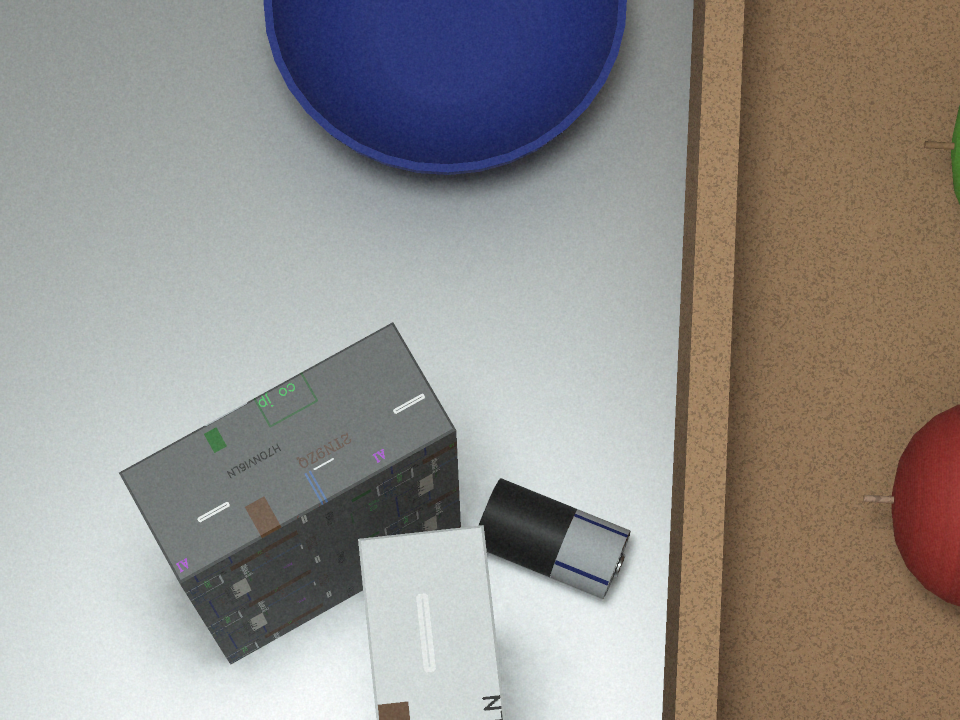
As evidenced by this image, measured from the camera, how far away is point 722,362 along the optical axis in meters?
0.92

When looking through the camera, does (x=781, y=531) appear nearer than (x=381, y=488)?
No

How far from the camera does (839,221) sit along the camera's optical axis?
39.81 inches

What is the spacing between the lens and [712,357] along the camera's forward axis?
92.4cm

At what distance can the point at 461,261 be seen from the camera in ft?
3.32

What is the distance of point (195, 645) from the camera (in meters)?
0.98

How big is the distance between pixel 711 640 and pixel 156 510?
7.70 inches

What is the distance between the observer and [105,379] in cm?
100.1

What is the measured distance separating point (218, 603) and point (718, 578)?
16.5 cm

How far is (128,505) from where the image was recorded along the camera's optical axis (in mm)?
990

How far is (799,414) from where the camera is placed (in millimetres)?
993

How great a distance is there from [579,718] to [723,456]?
0.387ft

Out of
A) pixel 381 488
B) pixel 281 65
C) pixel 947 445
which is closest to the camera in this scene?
pixel 381 488

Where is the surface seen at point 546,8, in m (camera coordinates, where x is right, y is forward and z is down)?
(0.025, 1.029, -0.131)

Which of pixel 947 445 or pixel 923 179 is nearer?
pixel 947 445

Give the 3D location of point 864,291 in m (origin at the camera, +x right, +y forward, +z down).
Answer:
(0.140, 1.005, -0.025)

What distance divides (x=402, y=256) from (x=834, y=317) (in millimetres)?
159

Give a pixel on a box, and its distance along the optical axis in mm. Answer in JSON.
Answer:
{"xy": [300, 490], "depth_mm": 820}
